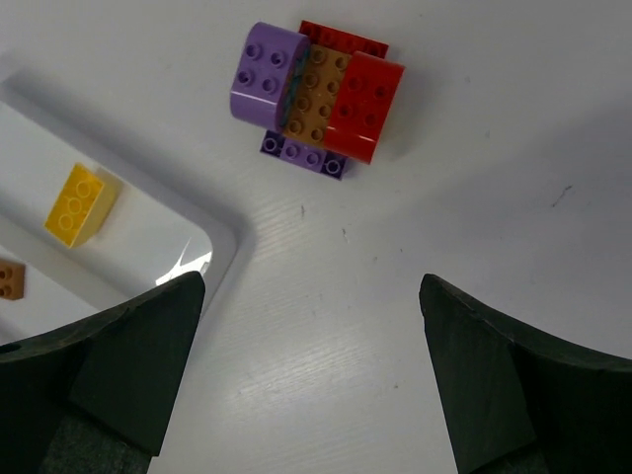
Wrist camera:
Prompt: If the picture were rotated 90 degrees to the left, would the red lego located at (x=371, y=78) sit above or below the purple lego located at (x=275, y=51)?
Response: above

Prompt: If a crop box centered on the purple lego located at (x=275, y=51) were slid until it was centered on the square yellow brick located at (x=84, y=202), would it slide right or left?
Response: left

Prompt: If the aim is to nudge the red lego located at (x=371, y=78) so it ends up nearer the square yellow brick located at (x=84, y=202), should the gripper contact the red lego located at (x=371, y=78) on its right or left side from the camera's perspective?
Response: right

